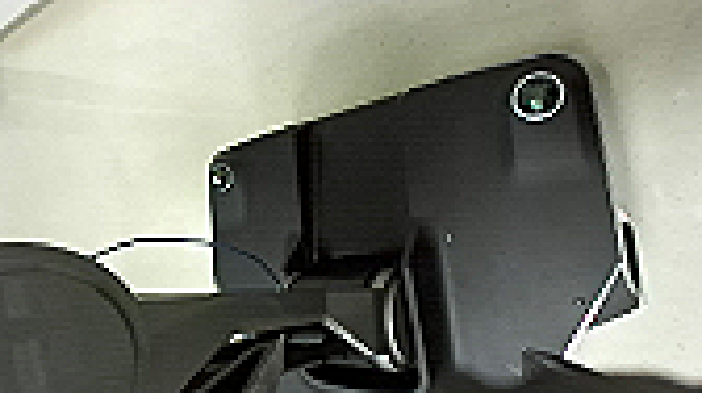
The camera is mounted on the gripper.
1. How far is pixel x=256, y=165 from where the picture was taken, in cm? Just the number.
67.6
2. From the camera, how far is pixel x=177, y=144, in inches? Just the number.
47.5
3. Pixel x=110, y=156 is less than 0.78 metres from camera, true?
No.
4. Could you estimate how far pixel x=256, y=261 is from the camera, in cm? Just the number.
65.9
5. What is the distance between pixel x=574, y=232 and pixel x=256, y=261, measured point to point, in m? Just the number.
0.482
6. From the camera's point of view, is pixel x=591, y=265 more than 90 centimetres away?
No.
